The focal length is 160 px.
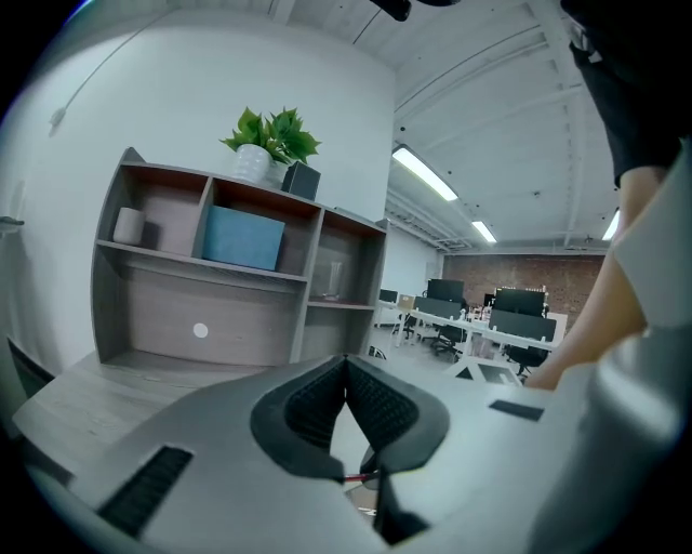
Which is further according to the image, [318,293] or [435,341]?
[435,341]

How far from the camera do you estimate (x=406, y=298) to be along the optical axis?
2.796 metres

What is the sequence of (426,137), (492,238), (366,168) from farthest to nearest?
1. (492,238)
2. (426,137)
3. (366,168)

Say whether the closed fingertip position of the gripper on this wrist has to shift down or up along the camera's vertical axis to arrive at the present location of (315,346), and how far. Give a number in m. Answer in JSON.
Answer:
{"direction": "down", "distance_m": 0.220}

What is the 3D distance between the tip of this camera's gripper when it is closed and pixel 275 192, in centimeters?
42.1

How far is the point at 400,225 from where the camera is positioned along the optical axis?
3.921m

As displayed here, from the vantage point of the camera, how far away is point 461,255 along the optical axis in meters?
4.674

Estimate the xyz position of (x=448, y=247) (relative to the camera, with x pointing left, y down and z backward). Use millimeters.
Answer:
(-3413, -949, -4763)

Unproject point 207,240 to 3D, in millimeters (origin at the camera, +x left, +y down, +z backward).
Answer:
(367, -95, -358)

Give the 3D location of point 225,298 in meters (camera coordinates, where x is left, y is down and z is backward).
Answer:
(0.371, 0.069, -0.444)

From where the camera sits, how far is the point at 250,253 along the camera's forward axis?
0.425m

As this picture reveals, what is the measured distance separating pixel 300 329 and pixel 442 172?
2.810 metres

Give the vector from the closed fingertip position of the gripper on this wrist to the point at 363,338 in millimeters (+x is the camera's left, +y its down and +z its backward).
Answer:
(-66, 176, -469)

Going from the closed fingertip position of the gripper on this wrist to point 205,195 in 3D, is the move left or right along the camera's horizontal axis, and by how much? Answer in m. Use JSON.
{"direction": "left", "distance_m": 0.334}

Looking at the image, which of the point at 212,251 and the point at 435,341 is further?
the point at 435,341

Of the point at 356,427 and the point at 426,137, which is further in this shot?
the point at 426,137

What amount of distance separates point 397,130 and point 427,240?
3.497 meters

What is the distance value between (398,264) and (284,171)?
13.348 feet

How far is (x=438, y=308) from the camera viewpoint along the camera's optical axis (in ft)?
7.446

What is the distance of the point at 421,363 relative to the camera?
2239mm

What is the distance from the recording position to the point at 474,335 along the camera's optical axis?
1883mm

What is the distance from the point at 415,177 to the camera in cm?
226.0

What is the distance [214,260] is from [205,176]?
22.0cm

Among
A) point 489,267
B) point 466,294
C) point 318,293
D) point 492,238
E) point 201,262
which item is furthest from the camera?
point 466,294

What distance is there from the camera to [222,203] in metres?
0.413

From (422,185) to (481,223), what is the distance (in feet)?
4.468

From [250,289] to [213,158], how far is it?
1.504ft
